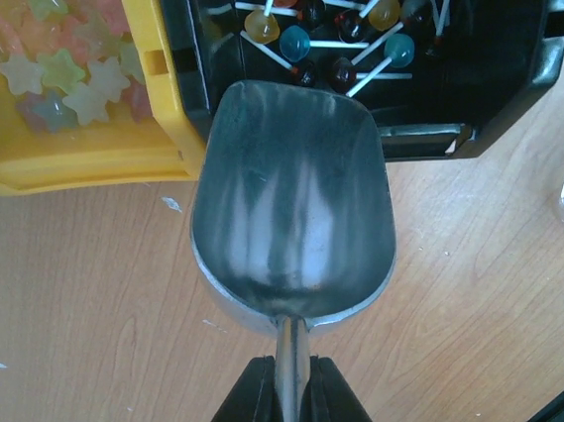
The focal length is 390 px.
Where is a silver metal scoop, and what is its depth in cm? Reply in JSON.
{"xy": [293, 208], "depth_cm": 11.3}
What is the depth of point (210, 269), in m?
0.100
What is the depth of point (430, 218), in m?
0.231
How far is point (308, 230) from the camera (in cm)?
11.0
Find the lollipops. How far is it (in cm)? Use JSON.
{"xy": [293, 45], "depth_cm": 17.4}
